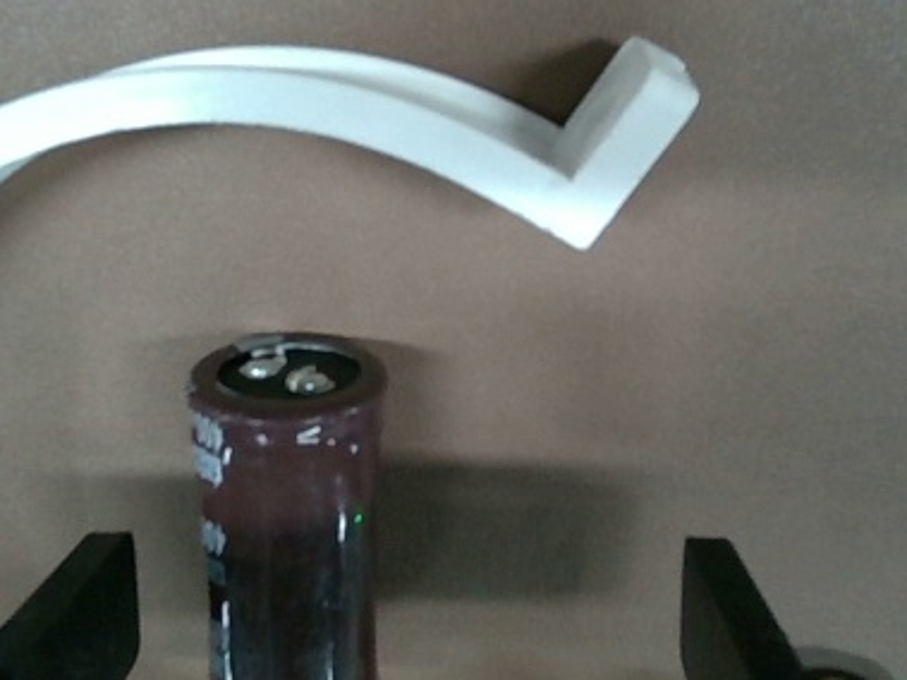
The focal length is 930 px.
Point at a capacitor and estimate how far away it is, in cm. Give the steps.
Pixel: (285, 405)
Edges: (207, 551), (374, 551)
Size in pixels = 374 − 207 = 167 px
Actual size ≈ 2.5 cm
Distance = focal length × actual size ÷ size in pixels = 930 × 2.5 ÷ 167 = 13.9 cm
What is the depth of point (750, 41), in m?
0.14
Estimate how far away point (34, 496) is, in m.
0.16
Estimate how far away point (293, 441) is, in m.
0.13
